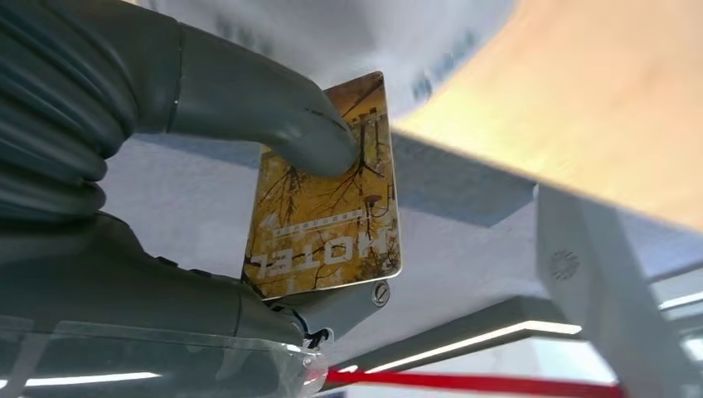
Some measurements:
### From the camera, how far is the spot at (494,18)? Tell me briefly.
The range from the camera to the spot at (494,18) is 6.8 in.

